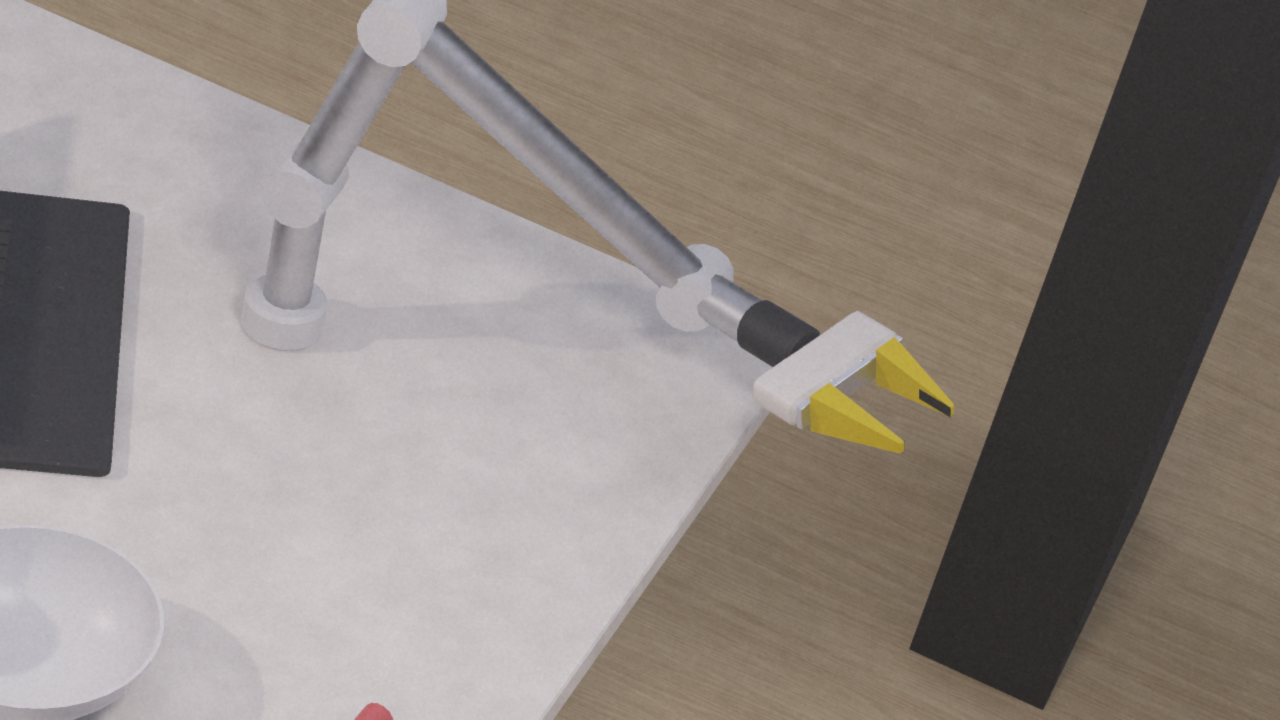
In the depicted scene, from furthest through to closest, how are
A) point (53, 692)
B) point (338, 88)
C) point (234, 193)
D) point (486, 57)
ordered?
point (486, 57)
point (234, 193)
point (338, 88)
point (53, 692)

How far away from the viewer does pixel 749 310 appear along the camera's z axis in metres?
2.374

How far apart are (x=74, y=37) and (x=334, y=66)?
1.282 meters

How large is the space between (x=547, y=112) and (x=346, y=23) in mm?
324

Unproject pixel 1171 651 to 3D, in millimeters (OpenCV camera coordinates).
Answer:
(624, 342, 3371)

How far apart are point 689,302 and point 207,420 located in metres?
0.413

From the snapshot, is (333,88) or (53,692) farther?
(333,88)

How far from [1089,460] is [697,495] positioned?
80.1 cm

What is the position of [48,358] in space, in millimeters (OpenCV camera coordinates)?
(-476, -1, 2312)

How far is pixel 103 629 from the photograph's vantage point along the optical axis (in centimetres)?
208.8

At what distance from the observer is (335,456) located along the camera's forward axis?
231.0 centimetres

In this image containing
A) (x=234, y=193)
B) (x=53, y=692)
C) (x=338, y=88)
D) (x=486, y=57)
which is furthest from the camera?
(x=486, y=57)

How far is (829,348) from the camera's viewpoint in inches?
92.27

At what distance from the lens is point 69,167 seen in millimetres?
2539

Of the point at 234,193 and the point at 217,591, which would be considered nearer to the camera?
the point at 217,591

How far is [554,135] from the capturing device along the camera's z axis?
2301 mm

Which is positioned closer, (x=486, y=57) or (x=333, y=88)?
(x=333, y=88)

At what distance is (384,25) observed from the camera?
86.35 inches

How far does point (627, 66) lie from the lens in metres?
4.132

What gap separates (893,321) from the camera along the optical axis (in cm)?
377.5

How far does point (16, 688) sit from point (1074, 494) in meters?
1.379

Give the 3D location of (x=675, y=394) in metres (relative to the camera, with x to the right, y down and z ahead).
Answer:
(0.030, 0.030, 2.465)

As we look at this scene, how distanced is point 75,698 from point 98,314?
43.3cm
